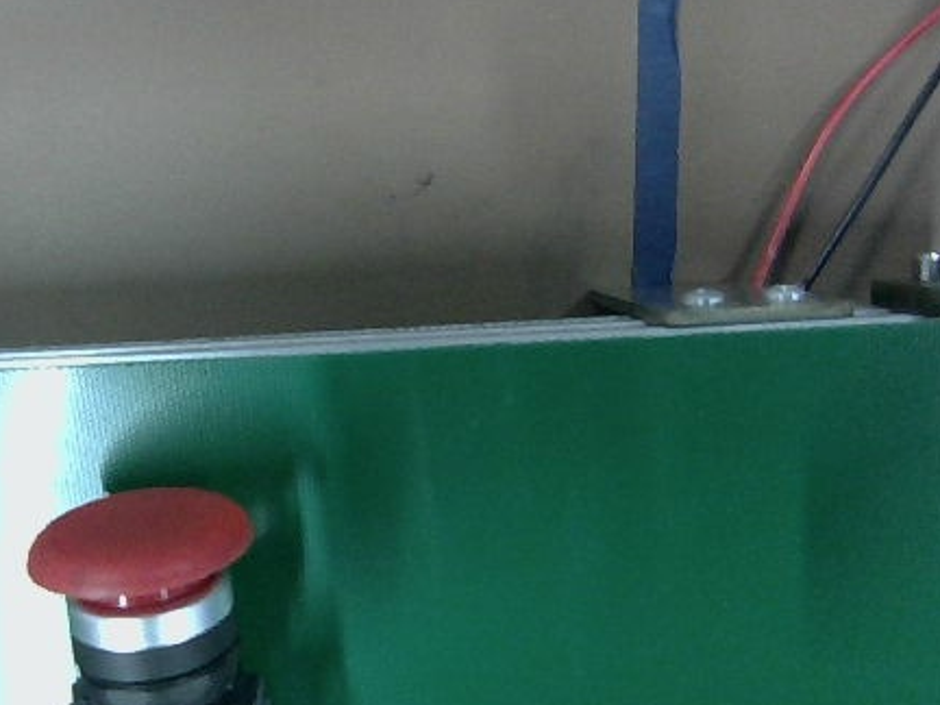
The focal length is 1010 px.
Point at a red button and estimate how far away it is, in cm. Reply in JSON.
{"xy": [135, 549], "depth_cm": 16.9}
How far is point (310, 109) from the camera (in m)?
0.249
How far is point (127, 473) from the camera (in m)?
0.195
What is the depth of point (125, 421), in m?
0.193
